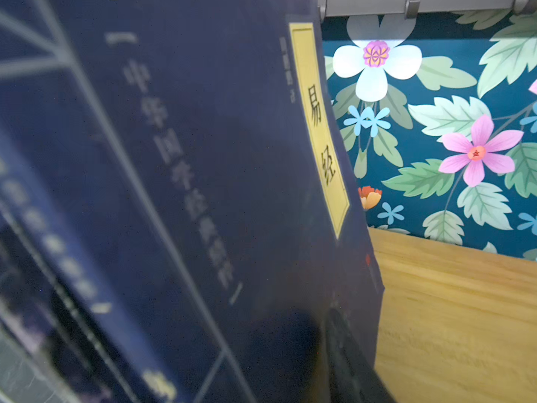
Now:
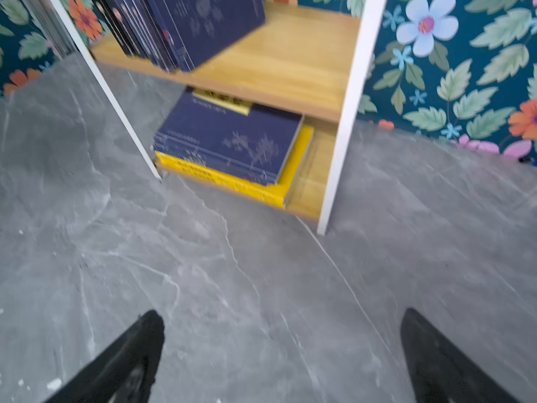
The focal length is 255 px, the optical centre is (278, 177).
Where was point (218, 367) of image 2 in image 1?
out of view
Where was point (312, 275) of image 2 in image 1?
out of view
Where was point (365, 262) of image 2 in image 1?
out of view
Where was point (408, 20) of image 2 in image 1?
out of view
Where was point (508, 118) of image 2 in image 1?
out of view
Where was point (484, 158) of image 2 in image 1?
out of view
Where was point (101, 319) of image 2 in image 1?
out of view
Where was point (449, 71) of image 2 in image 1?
out of view
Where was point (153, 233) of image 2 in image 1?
out of view
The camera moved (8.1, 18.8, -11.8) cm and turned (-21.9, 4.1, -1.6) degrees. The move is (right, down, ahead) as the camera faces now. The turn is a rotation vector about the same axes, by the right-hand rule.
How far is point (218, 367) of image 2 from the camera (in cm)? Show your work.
Same point in image 1: out of view, so can't triangulate
Estimated depth ~ 28.4 cm
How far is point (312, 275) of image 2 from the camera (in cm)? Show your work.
Same point in image 1: out of view, so can't triangulate
Estimated depth ~ 34.6 cm
